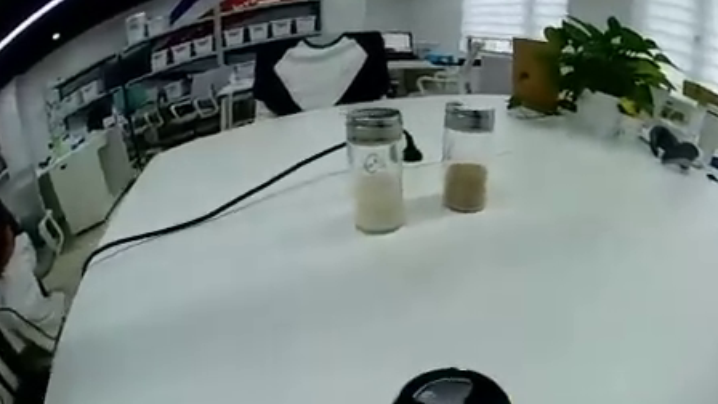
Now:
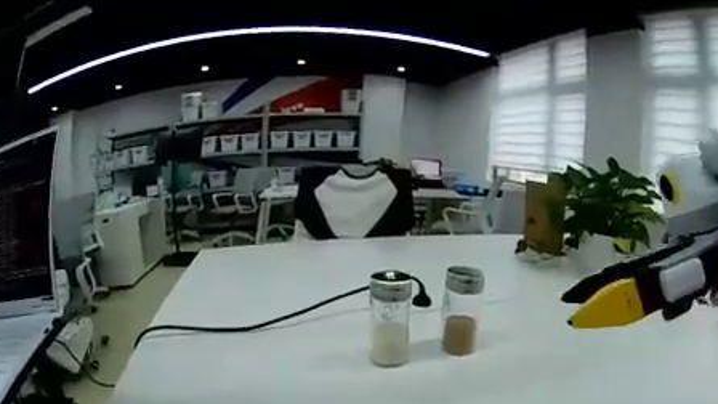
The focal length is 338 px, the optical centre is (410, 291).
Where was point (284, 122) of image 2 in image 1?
[238, 19]
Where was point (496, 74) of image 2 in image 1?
out of view
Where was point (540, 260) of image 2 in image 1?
[536, 117]
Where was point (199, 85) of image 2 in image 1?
[141, 6]
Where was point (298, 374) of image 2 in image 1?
[268, 257]
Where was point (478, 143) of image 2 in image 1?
[450, 15]
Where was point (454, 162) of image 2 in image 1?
[425, 34]
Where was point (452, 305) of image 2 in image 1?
[454, 151]
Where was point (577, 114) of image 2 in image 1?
out of view
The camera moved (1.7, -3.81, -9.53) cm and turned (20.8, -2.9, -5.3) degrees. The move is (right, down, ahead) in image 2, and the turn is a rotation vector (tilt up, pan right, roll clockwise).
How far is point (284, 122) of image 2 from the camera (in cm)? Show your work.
Match in image 1: (238, 19)
Lens distortion: too large to triangulate
Estimated depth ~ 423.9 cm
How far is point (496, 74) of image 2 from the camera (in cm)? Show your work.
Match in image 1: out of view, so can't triangulate
Estimated depth ~ 363.9 cm
